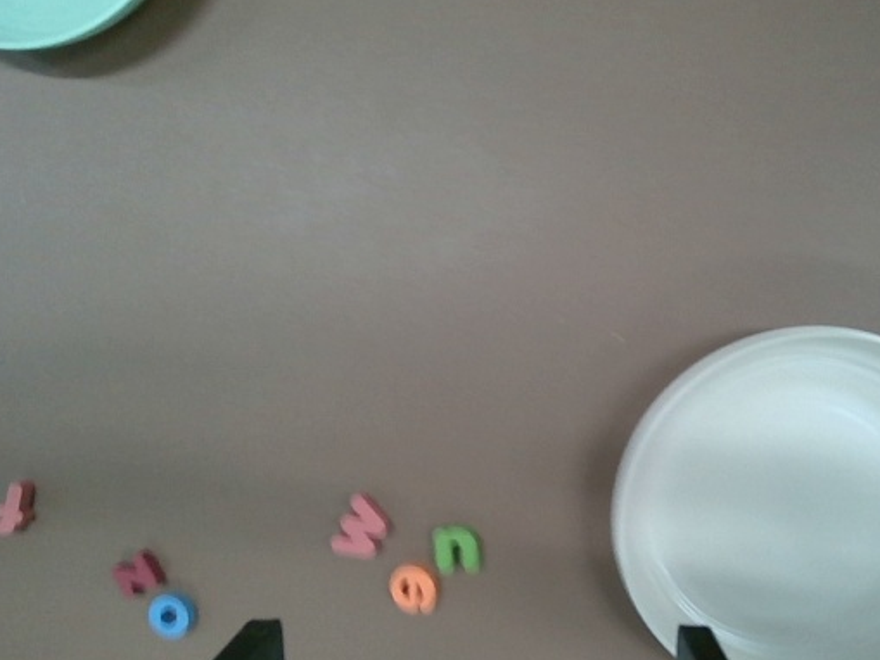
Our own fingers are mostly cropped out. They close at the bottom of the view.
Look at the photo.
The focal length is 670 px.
**find the forward offset of the pale green plate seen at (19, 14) from the fingertips along the approach axis
Options: 221 millimeters | 132 millimeters**
221 millimeters

**Left or right of the gripper: the pale green plate?
Options: right | left**
left

